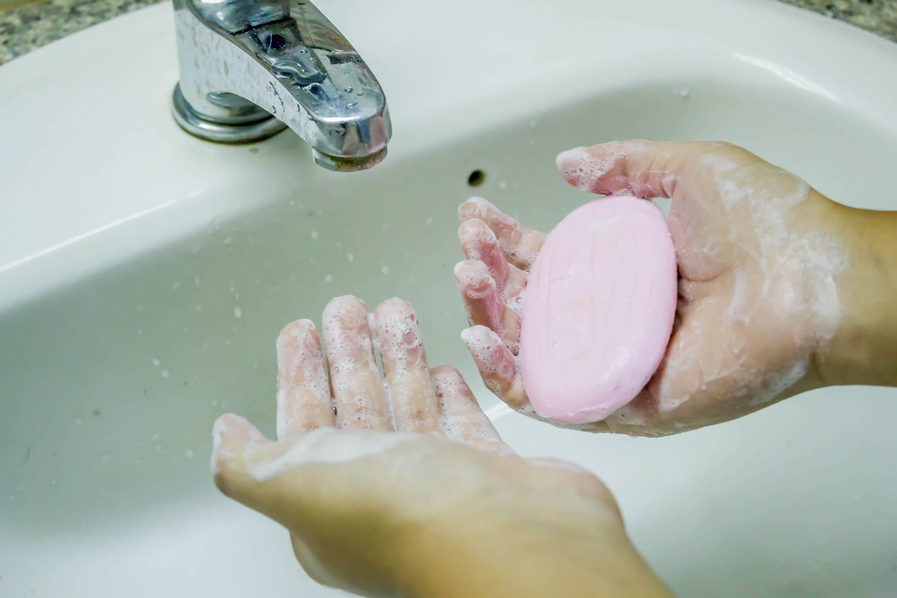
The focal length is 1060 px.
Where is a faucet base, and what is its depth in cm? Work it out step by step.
Position in the image: (221, 126)
Edge pixels: (171, 113), (284, 128)
Apparent size = √((284 - 171)² + (128 - 113)²) = 114 px
True size ≈ 5.2 cm
Distance from the camera = focal length × true size / apparent size = 1060 × 5.2 / 114 = 48.4 cm
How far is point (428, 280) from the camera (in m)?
0.563
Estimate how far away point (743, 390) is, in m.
0.445
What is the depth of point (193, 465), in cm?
53.7
